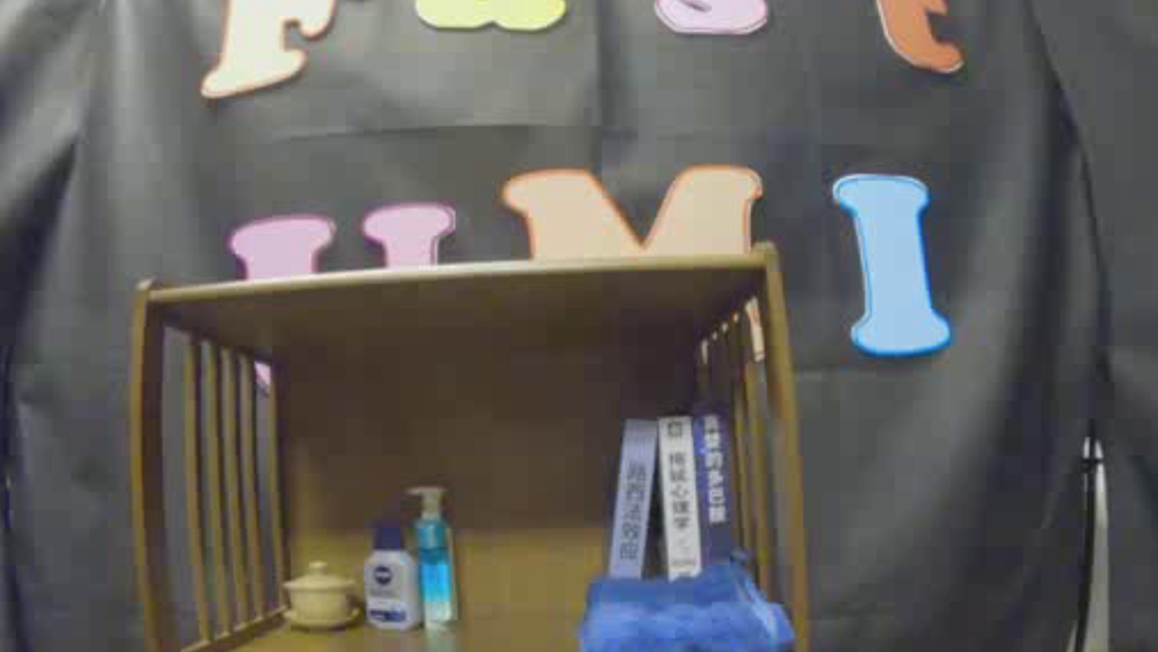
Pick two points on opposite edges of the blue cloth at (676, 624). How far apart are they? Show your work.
Real size: about 16.6 cm
Opposite edges: (581, 639), (780, 608)
Apparent size = sqrt((780 - 581)^2 + (639 - 608)^2) = 201 px
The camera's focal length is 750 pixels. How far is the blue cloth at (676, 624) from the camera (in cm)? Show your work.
Distance = focal length * real size / apparent size = 750 * 16.6 / 201 = 61.9 cm
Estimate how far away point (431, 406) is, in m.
0.94
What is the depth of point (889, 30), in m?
1.06
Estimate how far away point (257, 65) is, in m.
0.92
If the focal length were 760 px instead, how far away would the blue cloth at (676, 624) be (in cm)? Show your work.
Distance = focal length * real size / apparent size = 760 * 16.6 / 201 = 62.8 cm
